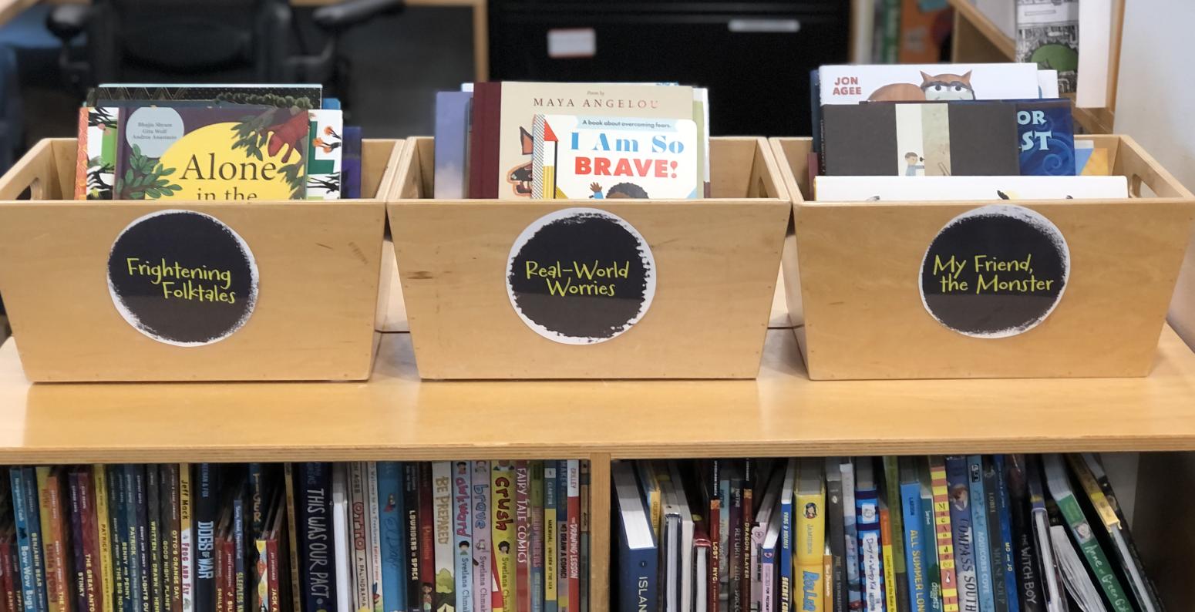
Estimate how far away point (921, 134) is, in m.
1.34
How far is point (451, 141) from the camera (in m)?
1.39
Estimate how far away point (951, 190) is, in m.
1.27
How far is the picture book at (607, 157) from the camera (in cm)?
129.9
